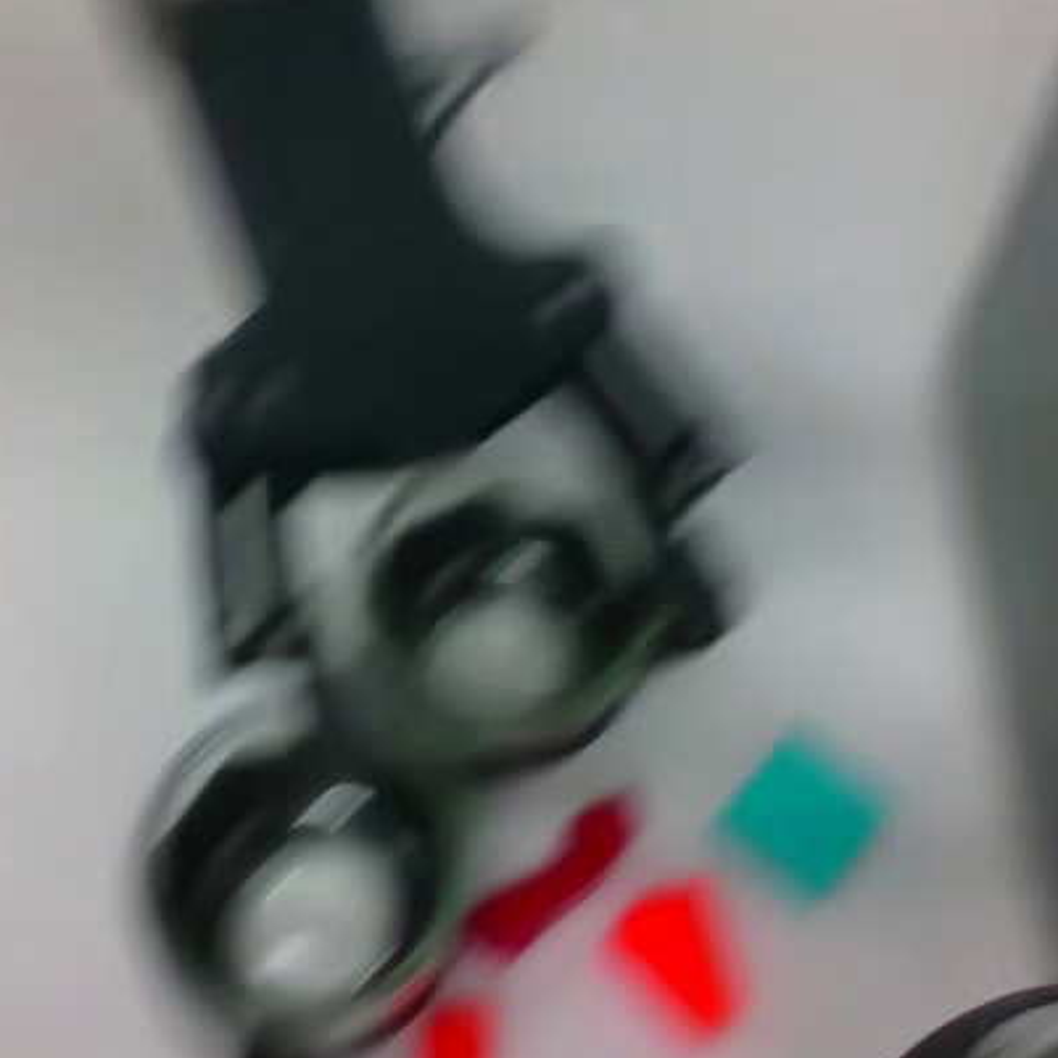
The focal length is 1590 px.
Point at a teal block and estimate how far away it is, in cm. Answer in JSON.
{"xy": [808, 816], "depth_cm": 41.3}
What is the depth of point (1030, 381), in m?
0.415
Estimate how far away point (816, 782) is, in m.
0.418
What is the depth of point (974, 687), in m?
0.434
